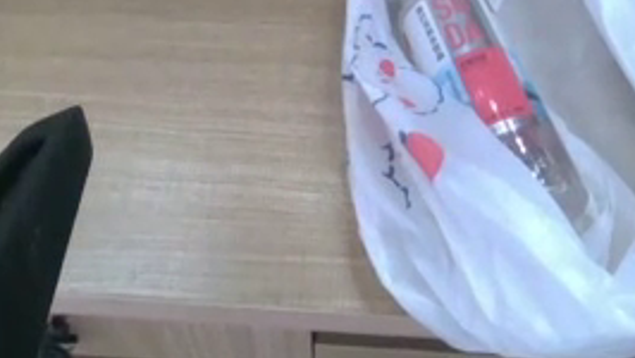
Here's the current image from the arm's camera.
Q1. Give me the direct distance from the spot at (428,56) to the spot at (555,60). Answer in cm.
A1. It comes to 9.6 cm.

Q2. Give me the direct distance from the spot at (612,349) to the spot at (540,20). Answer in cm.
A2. It comes to 22.9 cm.

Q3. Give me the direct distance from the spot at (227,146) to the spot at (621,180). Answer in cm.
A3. It comes to 21.9 cm.

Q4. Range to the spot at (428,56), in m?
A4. Around 0.432 m.

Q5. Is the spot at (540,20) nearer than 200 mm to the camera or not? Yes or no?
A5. No

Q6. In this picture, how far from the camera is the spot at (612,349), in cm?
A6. Depth: 34.8 cm.

